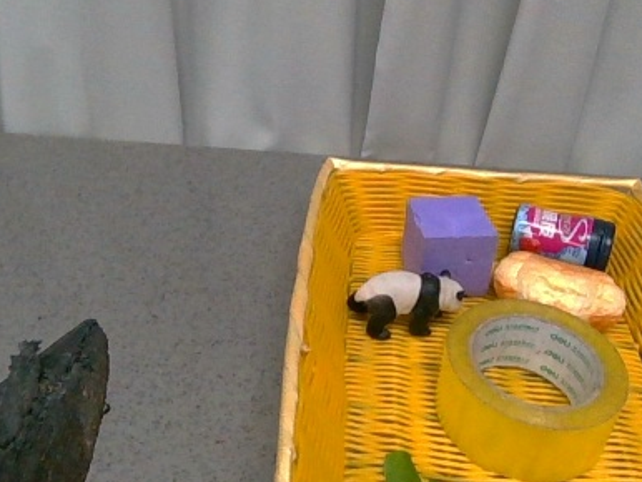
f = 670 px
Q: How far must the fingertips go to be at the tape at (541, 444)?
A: about 12.3 in
